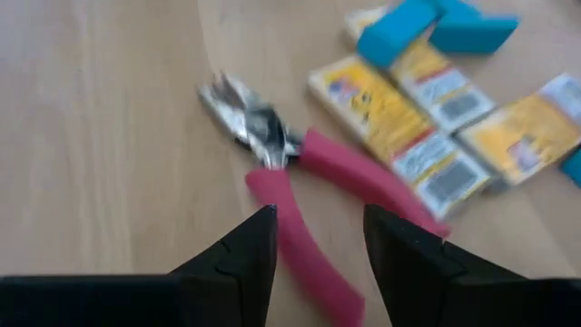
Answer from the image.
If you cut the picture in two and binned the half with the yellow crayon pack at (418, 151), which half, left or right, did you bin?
Right.

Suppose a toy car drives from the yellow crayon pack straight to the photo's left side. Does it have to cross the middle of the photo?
Yes.

